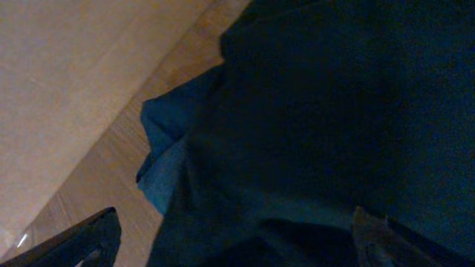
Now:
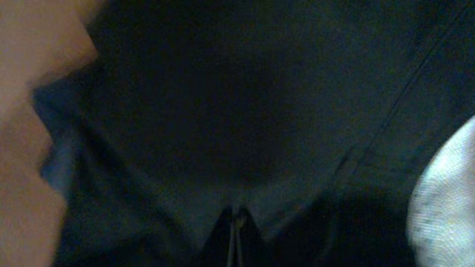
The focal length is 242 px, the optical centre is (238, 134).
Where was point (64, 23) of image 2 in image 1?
[167, 41]
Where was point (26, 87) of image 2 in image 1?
[128, 98]
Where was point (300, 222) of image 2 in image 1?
out of view
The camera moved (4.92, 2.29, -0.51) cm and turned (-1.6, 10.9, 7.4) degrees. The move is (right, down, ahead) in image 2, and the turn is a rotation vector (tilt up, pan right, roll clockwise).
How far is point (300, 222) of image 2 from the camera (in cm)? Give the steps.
In image 1: out of view, so can't triangulate
Depth ≈ 19.4 cm
